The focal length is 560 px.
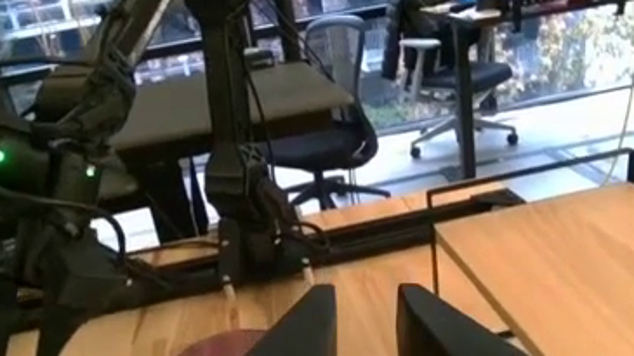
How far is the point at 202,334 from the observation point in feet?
2.170

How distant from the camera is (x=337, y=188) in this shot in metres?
2.825

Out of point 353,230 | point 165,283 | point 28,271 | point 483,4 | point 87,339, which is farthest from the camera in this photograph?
point 483,4

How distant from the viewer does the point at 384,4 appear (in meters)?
3.559

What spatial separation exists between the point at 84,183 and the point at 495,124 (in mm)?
3404

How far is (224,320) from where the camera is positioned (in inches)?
26.83

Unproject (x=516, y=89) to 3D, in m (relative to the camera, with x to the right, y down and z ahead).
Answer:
(1.344, -0.592, 3.806)

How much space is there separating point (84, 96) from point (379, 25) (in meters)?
3.275

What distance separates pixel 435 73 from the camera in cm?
342.8

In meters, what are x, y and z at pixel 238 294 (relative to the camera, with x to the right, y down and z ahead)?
(-0.102, 0.153, 0.733)

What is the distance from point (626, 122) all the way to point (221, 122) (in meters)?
3.478

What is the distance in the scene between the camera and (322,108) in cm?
107.6

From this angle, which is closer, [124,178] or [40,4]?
[124,178]

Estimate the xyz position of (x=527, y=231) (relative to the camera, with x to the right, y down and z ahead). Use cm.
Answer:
(17.9, 4.6, 47.6)

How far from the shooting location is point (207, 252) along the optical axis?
0.826 metres

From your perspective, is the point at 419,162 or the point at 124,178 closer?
the point at 124,178

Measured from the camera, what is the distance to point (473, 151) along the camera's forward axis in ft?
10.281

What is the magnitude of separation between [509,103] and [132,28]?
3.635 meters

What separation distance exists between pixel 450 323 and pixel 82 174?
1.491 feet

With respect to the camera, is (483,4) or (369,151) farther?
(369,151)

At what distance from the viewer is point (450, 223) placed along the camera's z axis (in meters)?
0.514

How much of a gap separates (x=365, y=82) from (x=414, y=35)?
0.424 m

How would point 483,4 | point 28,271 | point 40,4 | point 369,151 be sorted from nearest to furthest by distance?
point 28,271 → point 483,4 → point 369,151 → point 40,4
